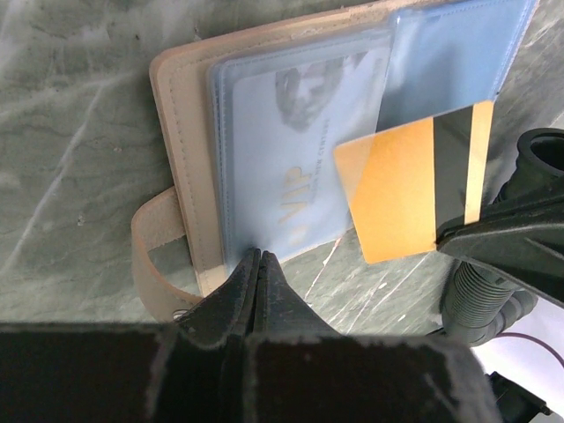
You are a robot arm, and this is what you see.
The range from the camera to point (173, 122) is 10 centimeters.
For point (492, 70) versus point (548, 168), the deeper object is point (548, 168).
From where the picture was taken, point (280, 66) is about 10 centimeters away.
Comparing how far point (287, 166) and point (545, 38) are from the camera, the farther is point (545, 38).
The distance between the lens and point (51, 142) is 9 centimeters.
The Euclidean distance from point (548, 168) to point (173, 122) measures 22 centimeters.
